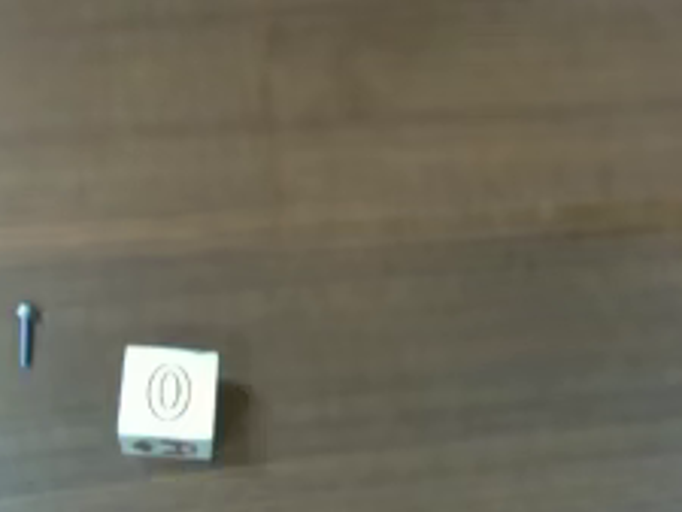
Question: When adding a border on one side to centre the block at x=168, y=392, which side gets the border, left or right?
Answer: left

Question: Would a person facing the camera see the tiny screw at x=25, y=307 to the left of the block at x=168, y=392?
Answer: no

